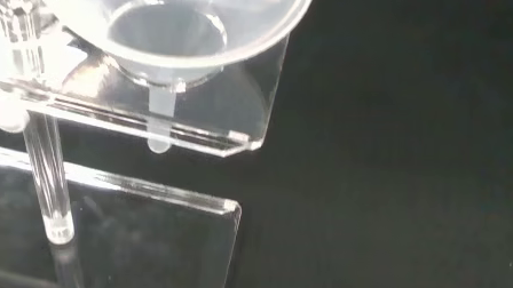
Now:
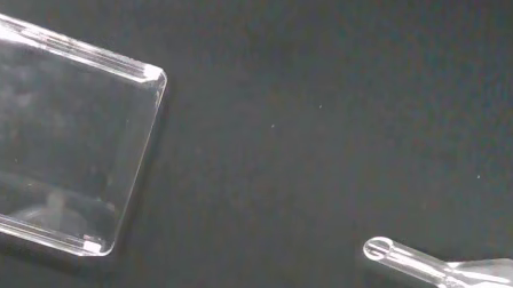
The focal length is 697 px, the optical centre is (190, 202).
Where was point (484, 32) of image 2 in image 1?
[498, 146]
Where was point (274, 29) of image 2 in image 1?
[321, 162]
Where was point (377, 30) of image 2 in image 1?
[406, 154]
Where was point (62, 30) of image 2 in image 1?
[160, 181]
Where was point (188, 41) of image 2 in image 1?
[255, 178]
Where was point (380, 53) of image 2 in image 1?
[411, 171]
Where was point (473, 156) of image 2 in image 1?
[502, 247]
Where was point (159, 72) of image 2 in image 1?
[235, 204]
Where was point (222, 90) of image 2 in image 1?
[285, 213]
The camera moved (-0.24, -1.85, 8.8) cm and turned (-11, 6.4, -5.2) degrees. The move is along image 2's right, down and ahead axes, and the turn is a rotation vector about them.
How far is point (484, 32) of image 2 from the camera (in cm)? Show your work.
Match in image 1: (498, 146)
Lens distortion: small
Without the rotation = (498, 146) rotated by (11, -6.4, 5.2) degrees = (426, 38)
Parallax in x = 426 - 484 = -58 px
Pixels from centre = 426 - 190 = 236 px
Depth = (focal length * move right - pixels from centre * move ahead) / parallax = (697 * (-0.24) - 236 * 8.8) / (-58) = (-167.28 - 2076.8) / (-58) = -2244.08 / (-58) = 38.7 cm
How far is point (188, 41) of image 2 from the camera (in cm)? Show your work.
Match in image 1: (255, 178)
Lens distortion: small
Without the rotation = (255, 178) rotated by (11, -6.4, 5.2) degrees = (186, 45)
Parallax in y = 45 - 41 = 4 px, too small to triangulate
Depth: about 34.1 cm
